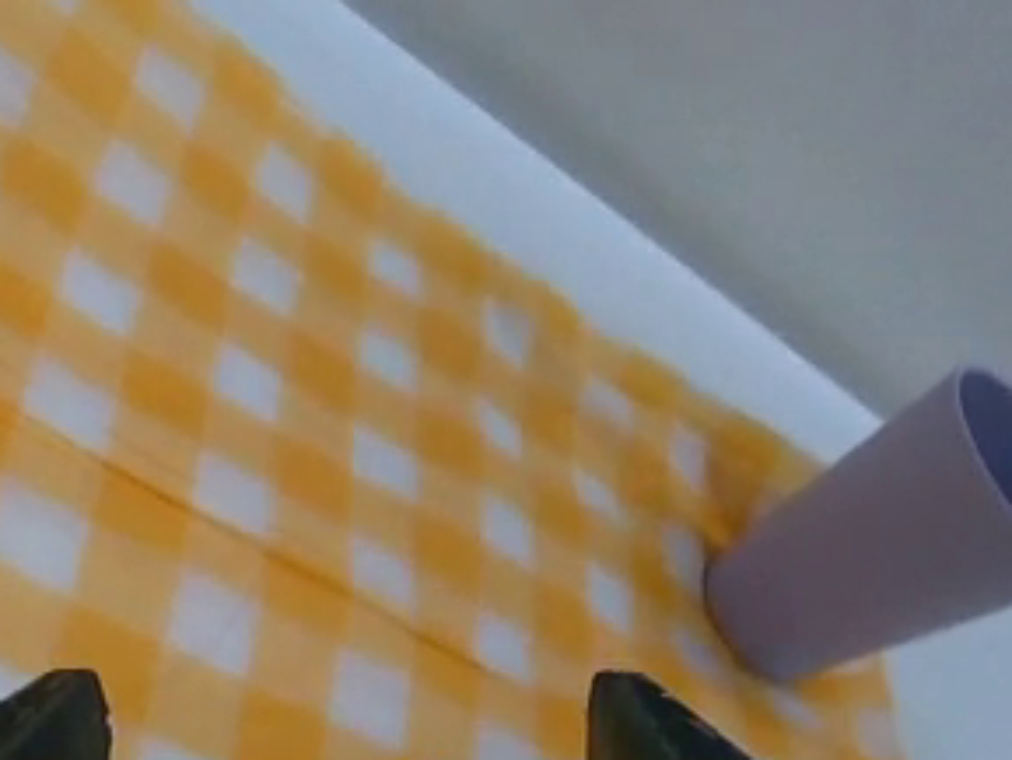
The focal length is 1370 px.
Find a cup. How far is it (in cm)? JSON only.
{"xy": [950, 516], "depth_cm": 46.6}
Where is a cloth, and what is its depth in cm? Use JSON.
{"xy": [103, 372], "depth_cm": 37.4}
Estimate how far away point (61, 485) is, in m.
0.346
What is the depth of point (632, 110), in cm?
67.4
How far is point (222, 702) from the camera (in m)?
0.348
